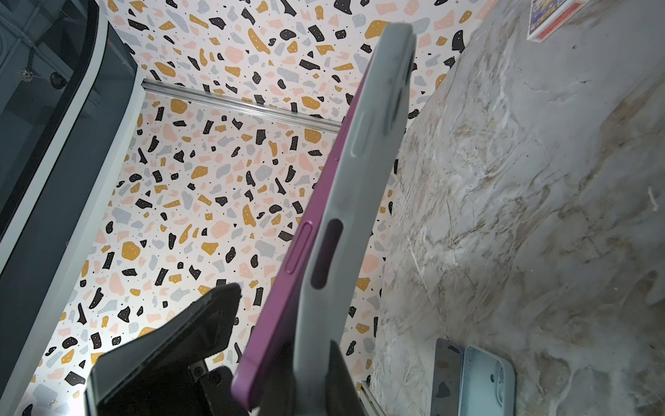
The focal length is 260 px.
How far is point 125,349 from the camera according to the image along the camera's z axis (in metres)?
0.117

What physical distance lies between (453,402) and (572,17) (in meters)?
0.447

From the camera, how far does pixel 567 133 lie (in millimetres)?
287

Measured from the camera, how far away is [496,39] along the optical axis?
0.456 metres

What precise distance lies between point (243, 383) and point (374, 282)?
80.3 centimetres

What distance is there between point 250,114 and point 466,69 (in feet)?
2.288

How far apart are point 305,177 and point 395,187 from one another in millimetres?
304

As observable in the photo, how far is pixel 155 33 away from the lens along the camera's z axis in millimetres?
720

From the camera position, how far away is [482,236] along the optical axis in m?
0.382

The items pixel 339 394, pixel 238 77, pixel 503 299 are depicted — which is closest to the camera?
pixel 339 394

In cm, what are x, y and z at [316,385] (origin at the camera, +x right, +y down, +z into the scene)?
(-0.5, 4.6, 7.4)

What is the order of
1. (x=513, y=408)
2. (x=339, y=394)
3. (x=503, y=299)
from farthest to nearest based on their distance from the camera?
1. (x=503, y=299)
2. (x=513, y=408)
3. (x=339, y=394)

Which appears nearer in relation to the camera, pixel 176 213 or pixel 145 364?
pixel 145 364

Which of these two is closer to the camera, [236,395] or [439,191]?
[236,395]

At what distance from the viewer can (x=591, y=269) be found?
0.236m

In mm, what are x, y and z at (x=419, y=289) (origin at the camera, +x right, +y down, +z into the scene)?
(168, 149, 538)

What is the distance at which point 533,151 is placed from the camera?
1.068ft

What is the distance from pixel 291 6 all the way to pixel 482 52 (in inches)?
16.13

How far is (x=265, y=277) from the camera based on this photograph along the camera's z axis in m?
0.827

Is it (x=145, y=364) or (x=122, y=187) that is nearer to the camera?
(x=145, y=364)

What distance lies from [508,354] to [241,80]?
0.900m

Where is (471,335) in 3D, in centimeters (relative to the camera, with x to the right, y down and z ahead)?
(17.8, 15.4, 36.3)

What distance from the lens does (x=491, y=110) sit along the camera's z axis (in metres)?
0.425
